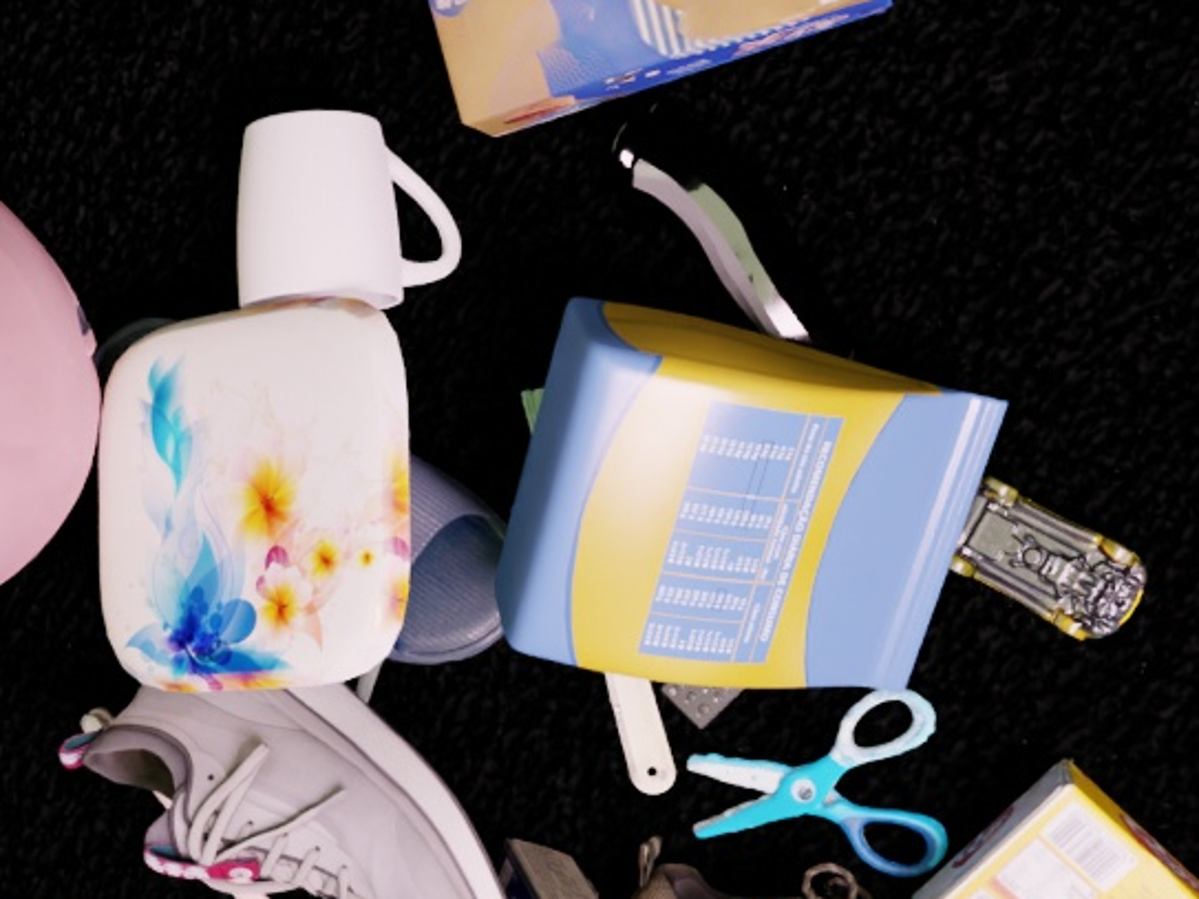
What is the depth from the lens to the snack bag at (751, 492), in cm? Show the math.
Opposite edges: (525, 450), (951, 559)
Actual span across the line of sight: about 20.5 cm
Span in the image = sqrt((951 - 525)^2 + (559 - 450)^2) = 440 px
Focal length: about 2030 px
Distance = focal length * actual span / span in the image = 2030 * 20.5 / 440 = 94.6 cm
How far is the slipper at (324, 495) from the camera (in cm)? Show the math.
Opposite edges: (97, 524), (502, 524)
Actual span across the line of sight: about 20.4 cm
Span in the image = 502 - 97 = 405 px
Distance = focal length * actual span / span in the image = 2030 * 20.4 / 405 = 102.3 cm
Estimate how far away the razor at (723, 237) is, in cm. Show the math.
Opposite edges: (631, 108), (840, 352)
Actual span across the line of sight: about 15.4 cm
Span in the image = sqrt((840 - 631)^2 + (352 - 108)^2) = 321 px
Distance = focal length * actual span / span in the image = 2030 * 15.4 / 321 = 97.4 cm
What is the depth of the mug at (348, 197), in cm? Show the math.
Opposite edges: (236, 230), (459, 230)
Actual span across the line of sight: about 11.1 cm
Span in the image = 459 - 236 = 223 px
Distance = focal length * actual span / span in the image = 2030 * 11.1 / 223 = 101.0 cm
